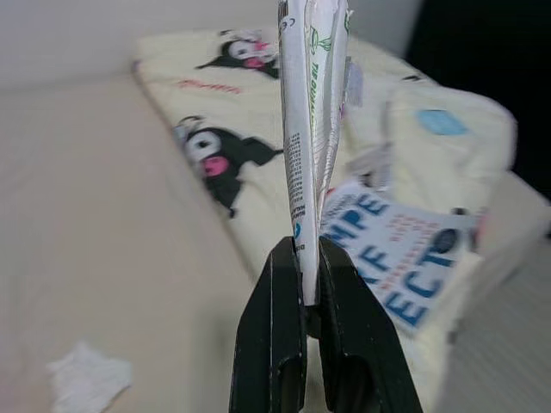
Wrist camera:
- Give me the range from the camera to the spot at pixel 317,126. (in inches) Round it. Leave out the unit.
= 5
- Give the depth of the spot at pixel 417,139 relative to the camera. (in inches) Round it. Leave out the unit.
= 24
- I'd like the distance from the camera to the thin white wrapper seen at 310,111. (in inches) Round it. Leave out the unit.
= 4
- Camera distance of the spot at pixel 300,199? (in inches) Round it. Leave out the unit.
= 4
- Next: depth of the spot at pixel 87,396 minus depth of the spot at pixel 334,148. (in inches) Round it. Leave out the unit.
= 10
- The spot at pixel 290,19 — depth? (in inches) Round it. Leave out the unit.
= 5
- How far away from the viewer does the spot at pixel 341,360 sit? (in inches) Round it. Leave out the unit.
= 3
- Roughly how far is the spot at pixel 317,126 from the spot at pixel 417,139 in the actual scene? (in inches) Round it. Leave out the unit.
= 21
